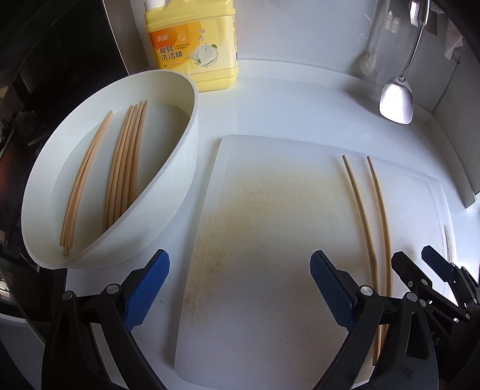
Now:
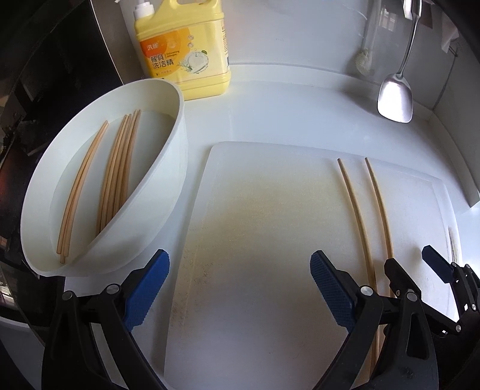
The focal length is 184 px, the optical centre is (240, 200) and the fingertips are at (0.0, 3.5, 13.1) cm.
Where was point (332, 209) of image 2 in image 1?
[336, 203]
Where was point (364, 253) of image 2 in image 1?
[367, 248]
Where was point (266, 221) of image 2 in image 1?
[274, 213]
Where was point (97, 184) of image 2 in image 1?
[103, 175]
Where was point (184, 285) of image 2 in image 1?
[197, 275]
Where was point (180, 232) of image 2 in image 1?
[190, 222]
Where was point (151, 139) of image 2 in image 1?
[159, 130]
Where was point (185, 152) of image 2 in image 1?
[196, 143]
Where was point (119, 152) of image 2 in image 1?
[126, 143]
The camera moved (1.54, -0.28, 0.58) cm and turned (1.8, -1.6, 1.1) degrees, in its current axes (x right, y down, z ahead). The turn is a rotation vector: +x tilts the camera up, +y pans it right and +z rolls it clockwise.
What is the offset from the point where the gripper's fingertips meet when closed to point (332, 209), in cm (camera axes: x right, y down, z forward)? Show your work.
Same point in image 1: (336, 203)
Lens distortion: too large to triangulate
Estimated depth ≈ 16.1 cm
Right of the camera ≈ 8.9 cm
Down from the camera ≈ 0.8 cm
Offset = (right, down, depth) - fingertips = (8.9, 0.8, 16.1) - (0.0, 3.5, 13.1) = (8.9, -2.7, 3.0) cm
Between the fingers? no
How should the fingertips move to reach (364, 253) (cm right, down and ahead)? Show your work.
Same point in image 1: (367, 248)
Lens distortion: too large to triangulate
Estimated depth ≈ 13.7 cm
Right of the camera ≈ 11.5 cm
Down from the camera ≈ 4.9 cm
Offset = (right, down, depth) - fingertips = (11.5, 4.9, 13.7) - (0.0, 3.5, 13.1) = (11.5, 1.4, 0.6) cm
Between the fingers? no
